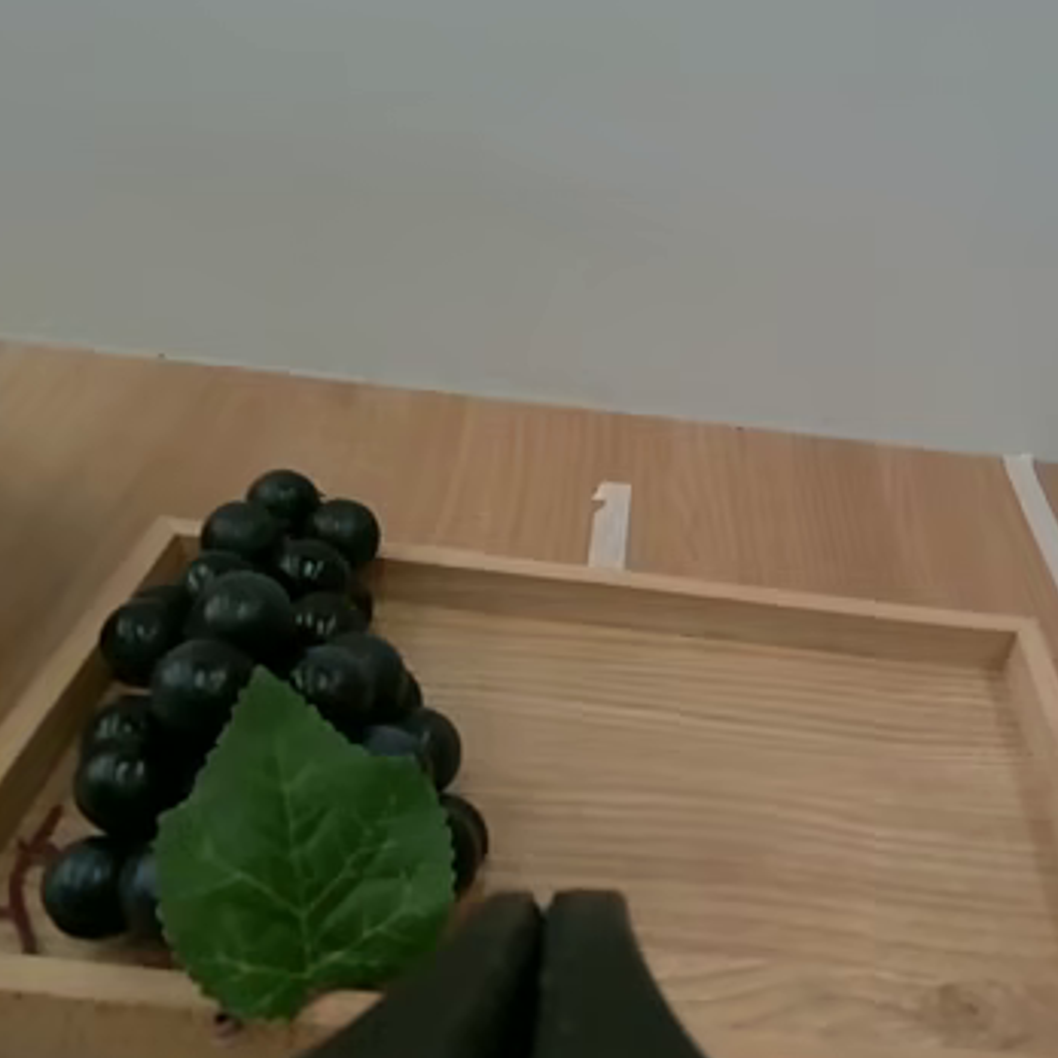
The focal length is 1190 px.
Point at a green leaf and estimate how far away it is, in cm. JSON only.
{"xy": [303, 855], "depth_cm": 21.6}
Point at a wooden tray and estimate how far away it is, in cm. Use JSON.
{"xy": [839, 806], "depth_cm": 30.2}
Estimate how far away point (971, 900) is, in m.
0.282
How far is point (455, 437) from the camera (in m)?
0.451
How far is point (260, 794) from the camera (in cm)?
21.4
